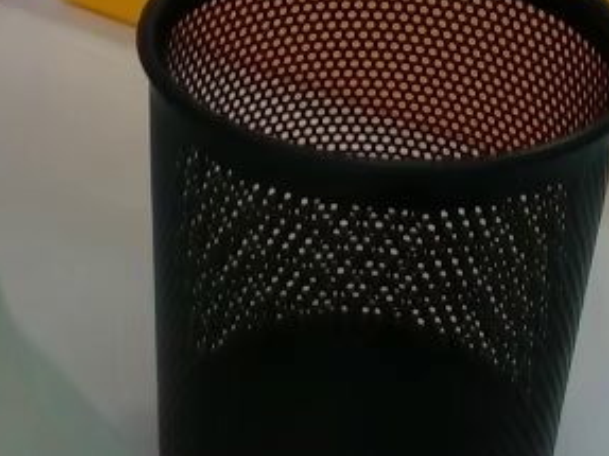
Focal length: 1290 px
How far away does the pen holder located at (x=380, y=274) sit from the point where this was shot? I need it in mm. 196 millimeters
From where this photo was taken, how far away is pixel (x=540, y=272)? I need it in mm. 207 millimeters
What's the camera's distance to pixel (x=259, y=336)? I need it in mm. 211 millimeters
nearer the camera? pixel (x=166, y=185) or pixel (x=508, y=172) Pixel (x=508, y=172)
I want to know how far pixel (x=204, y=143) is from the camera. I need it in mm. 191 millimeters
